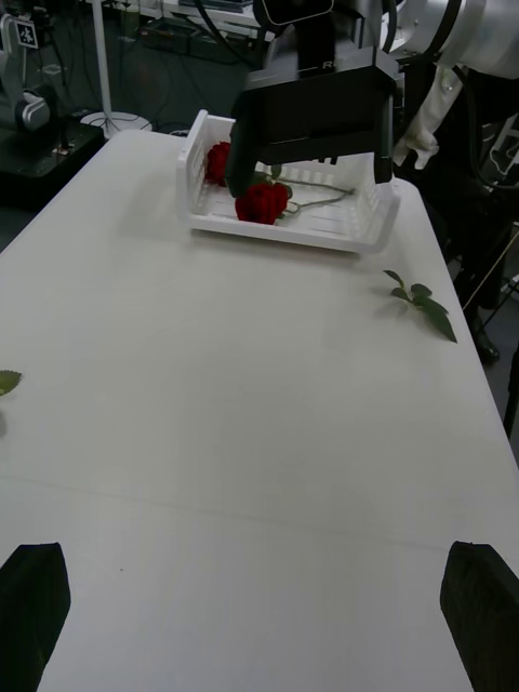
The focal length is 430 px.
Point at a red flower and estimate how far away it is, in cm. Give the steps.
Location: (262, 202)
Opposite edges: (235, 203), (287, 203)
Size in pixels = 287 - 235 = 52 px
Real size: about 9.1 cm
Depth = focal length * real size / size in pixels = 430 * 9.1 / 52 = 75.2 cm
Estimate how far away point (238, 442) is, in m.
0.464
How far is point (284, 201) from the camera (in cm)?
74.4
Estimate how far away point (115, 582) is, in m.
0.354
